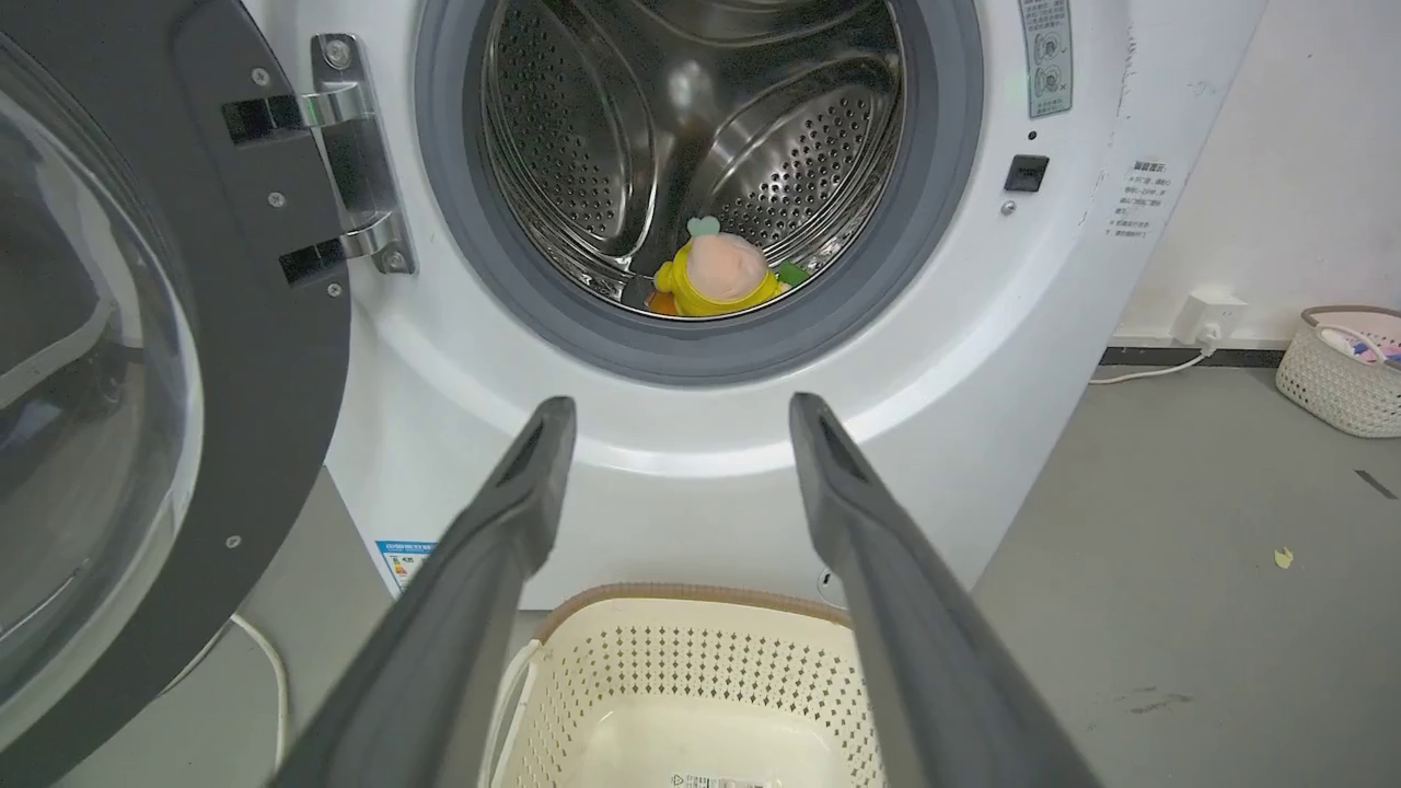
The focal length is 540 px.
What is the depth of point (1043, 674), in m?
0.552
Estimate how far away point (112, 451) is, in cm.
25.0
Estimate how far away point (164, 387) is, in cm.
25.0
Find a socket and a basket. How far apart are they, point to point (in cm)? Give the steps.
Socket: at (1208, 308), depth: about 94.2 cm
Basket: at (683, 685), depth: about 51.2 cm
Offset in the image plane: about 105.5 cm
Depth offset = 94.2 - 51.2 = 43.0 cm
Distance = sqrt(offset in the image plane^2 + depth offset^2) = sqrt(105.5^2 + 43.0^2) = 113.9 cm
